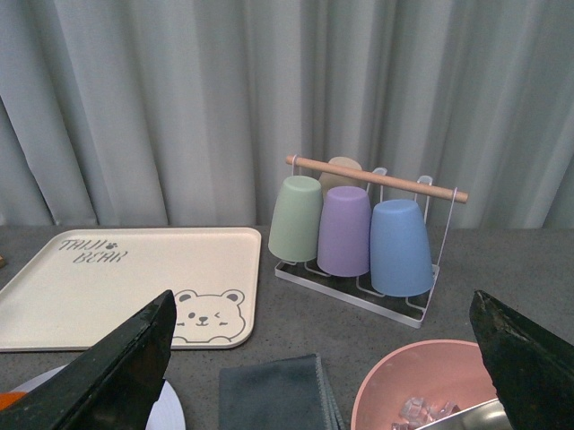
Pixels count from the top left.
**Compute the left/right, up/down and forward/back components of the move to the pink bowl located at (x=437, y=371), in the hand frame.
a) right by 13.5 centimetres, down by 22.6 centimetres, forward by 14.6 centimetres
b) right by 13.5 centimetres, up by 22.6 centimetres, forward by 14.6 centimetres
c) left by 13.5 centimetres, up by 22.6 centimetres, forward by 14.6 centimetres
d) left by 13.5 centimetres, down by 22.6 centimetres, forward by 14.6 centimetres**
a

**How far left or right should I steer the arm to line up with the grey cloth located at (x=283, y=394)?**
left by 1.2 centimetres

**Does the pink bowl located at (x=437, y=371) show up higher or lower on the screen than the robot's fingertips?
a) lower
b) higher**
a

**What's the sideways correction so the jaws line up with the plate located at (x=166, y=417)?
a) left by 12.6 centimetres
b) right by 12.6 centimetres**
a

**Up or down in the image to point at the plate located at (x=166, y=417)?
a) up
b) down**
b

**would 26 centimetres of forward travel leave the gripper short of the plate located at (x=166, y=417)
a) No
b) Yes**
a

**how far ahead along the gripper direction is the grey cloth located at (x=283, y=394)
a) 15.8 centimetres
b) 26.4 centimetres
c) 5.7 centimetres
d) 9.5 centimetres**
a

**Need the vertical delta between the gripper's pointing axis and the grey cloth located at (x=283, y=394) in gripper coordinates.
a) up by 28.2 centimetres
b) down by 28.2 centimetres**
b

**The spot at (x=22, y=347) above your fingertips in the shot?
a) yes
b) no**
b

